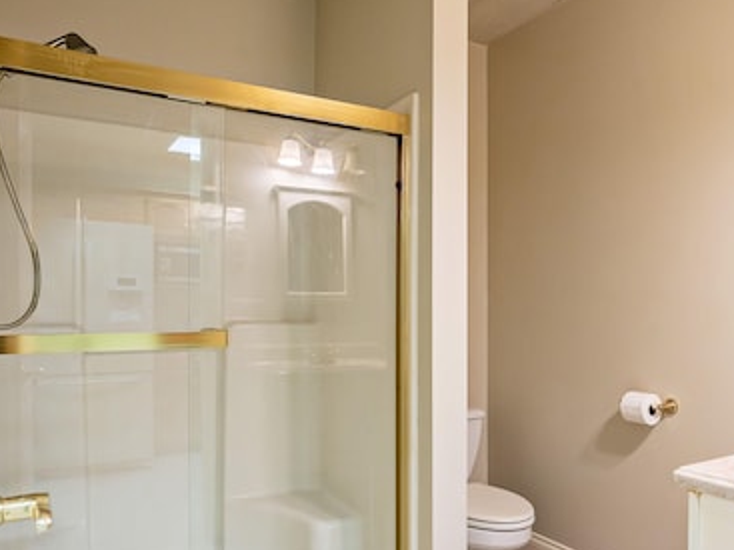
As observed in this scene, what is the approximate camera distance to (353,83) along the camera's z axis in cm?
239

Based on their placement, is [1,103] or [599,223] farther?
[599,223]

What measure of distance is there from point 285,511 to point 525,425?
1.29 m

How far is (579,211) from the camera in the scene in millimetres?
2498

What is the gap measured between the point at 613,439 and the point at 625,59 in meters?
1.56

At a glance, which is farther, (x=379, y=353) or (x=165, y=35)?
(x=165, y=35)

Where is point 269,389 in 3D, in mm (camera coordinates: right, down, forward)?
(-308, 382, 2006)

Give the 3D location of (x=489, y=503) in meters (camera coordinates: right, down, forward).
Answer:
(0.50, 0.93, 2.29)

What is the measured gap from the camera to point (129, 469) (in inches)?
73.4

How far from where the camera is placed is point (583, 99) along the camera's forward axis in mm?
2505

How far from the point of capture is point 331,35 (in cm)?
262

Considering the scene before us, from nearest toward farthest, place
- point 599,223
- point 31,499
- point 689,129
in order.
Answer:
point 31,499, point 689,129, point 599,223

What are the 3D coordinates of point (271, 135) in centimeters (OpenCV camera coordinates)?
(-27, -42, 190)

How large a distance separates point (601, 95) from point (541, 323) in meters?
1.04

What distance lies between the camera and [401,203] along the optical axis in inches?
76.9

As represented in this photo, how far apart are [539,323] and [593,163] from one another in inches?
30.4

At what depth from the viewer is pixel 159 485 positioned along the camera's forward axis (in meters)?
1.87

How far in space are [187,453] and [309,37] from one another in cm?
185

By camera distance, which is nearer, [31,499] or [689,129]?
[31,499]

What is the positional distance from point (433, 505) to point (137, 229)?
1.20 metres

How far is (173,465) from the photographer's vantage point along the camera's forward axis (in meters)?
1.90

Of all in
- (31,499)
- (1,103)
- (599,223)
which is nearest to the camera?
(31,499)

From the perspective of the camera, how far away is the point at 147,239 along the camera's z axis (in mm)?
1860
